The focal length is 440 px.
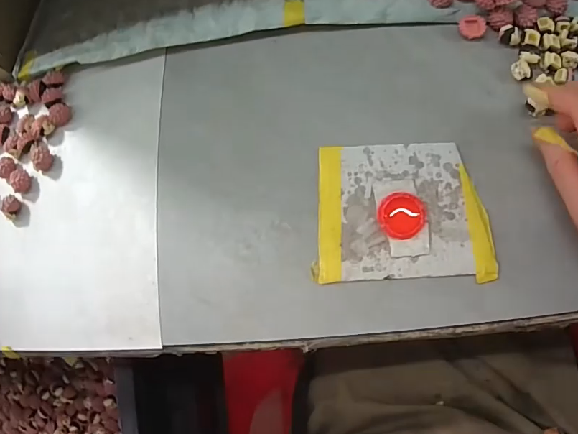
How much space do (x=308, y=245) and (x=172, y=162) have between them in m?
0.120

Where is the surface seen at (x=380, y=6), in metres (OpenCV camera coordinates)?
(0.064, -0.161, 0.303)

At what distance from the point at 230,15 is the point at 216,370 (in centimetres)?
43.2

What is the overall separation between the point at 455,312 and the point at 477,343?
14.0cm

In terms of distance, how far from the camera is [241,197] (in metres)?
0.303

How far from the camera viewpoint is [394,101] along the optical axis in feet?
0.970

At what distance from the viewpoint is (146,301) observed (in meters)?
0.302

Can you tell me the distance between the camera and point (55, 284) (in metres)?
0.321

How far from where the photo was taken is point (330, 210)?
0.942 ft

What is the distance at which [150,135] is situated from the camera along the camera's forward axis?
0.329 metres

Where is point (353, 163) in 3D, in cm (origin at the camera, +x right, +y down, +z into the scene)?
(4.2, -3.6, 29.1)

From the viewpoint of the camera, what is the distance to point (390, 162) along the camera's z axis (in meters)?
0.287

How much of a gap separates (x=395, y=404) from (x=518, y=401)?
0.393 feet

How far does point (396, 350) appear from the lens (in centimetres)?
40.6

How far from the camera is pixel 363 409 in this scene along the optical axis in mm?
380

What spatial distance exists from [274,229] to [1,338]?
0.879 feet

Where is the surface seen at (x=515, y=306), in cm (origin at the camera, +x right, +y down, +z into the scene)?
(14.6, 5.6, 25.5)
